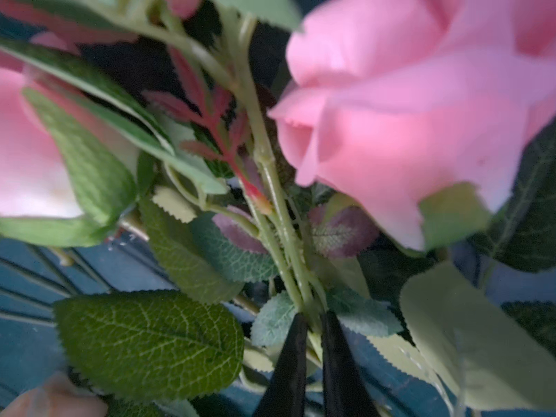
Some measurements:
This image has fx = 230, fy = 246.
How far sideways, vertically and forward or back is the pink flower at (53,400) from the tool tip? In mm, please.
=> Left 152 mm / down 70 mm / forward 9 mm.
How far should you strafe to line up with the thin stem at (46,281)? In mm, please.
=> Left 146 mm.
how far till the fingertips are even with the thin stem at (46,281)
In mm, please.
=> ~30 mm.
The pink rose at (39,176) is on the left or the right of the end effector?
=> Left.
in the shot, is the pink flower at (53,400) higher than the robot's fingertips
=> No.
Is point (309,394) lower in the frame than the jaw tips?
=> Yes.
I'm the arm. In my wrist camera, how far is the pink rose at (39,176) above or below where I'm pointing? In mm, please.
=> Up 67 mm.
